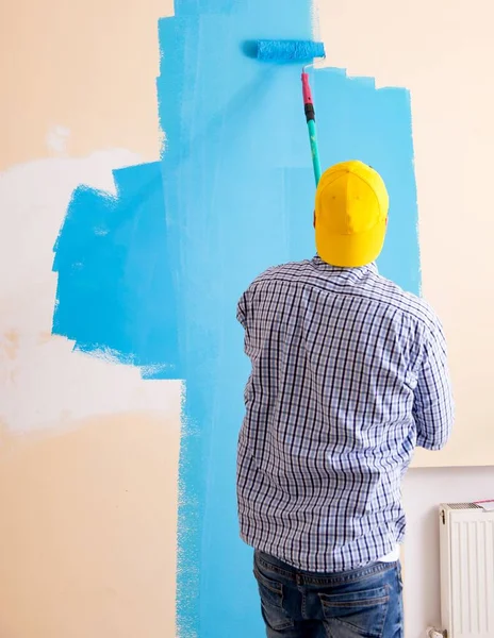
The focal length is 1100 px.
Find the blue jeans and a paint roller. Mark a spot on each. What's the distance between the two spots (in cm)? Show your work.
Blue jeans: pixel (330, 601), depth ≈ 237.9 cm
Paint roller: pixel (292, 57), depth ≈ 321.3 cm
Gap in the image plane ≈ 138.1 cm
Depth gap = 321.3 - 237.9 = 83.4 cm
Distance = √(gap in the image plane² + depth gap²) = √(138.1² + 83.4²) = 161.3 cm
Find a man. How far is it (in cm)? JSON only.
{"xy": [336, 420], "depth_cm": 232.3}
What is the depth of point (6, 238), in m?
3.196
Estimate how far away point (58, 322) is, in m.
3.197
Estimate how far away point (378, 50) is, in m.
3.239
